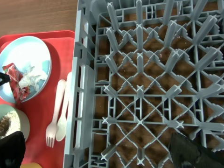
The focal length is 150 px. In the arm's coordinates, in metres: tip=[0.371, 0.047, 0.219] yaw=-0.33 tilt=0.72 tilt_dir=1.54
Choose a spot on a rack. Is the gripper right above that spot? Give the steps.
Rack: pixel (145, 70)
Spot straight below the gripper: (125, 127)
Offset right in the picture ≈ 0.046 m
Offset up in the picture ≈ 0.114 m
Picture right, in the arm's axes = (cos(yaw), sin(yaw)) = (cos(-0.33), sin(-0.33)) = (0.946, -0.324)
Picture up, in the arm's axes = (-sin(yaw), cos(yaw)) = (0.324, 0.946)
Move = offset right × picture right + offset up × picture up = 0.046 × (0.946, -0.324) + 0.114 × (0.324, 0.946) = (0.080, 0.093) m
New position = tip + move = (0.371, 0.047) + (0.080, 0.093) = (0.451, 0.140) m
Distance to move = √(0.080² + 0.093²) = 0.123 m
Lined up (within 0.02 m)? 0.123 ≥ 0.02, so no
